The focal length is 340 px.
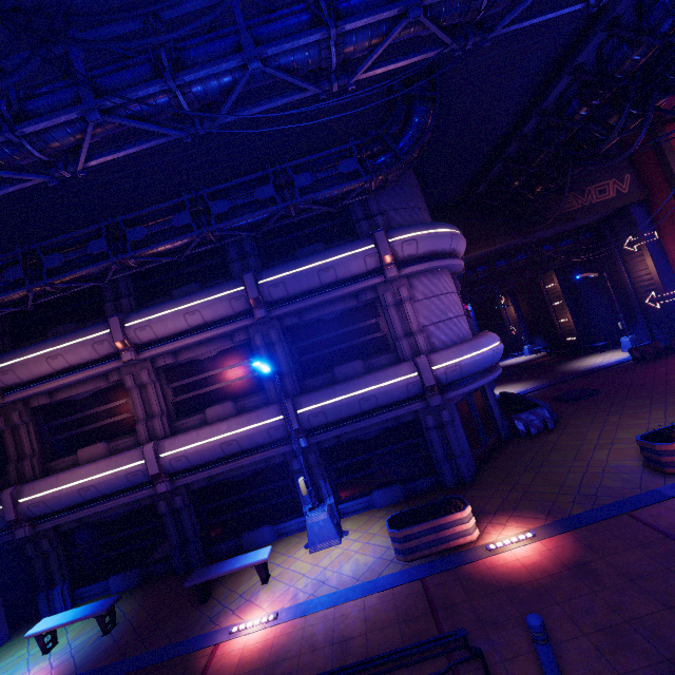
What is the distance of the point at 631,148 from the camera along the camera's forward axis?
39.5 feet

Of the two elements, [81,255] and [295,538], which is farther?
[295,538]

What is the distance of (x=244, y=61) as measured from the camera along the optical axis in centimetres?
503

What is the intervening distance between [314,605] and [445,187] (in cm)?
1892

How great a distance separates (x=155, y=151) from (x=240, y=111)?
5261 millimetres

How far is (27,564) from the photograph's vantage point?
41.1ft

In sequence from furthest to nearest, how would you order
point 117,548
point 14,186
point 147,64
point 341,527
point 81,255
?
point 117,548
point 341,527
point 81,255
point 14,186
point 147,64

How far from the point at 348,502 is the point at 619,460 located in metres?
8.69

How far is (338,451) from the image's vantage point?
1262 cm

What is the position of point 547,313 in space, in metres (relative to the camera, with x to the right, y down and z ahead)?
(20.85, -2.35, 33.44)

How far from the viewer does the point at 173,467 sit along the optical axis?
1156 centimetres

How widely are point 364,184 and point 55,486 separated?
46.5 feet

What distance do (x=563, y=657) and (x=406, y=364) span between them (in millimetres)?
7703

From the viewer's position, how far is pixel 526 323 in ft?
123

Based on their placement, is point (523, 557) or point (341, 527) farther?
point (341, 527)

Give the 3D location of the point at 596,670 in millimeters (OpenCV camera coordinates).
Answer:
(3743, 4810, 4879)

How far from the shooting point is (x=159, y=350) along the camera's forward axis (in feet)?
39.7

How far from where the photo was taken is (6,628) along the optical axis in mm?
11219

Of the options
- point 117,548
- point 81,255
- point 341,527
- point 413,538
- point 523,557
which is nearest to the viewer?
point 523,557

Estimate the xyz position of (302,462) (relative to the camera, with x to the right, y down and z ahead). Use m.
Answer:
(-1.17, 4.15, 11.20)

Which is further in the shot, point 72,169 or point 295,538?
point 295,538

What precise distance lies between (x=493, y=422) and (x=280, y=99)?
13.9m

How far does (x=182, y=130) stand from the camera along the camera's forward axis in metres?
5.93
